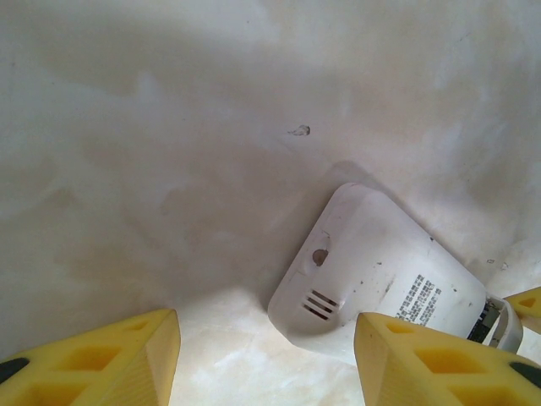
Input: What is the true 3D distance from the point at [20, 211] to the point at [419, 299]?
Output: The distance is about 12 centimeters.
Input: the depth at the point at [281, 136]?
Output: 9 centimeters.
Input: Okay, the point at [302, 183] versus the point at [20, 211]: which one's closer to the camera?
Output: The point at [20, 211], it seems.
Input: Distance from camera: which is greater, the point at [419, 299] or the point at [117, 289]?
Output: That's the point at [419, 299].
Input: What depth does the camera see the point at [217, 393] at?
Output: 11 centimeters or so.
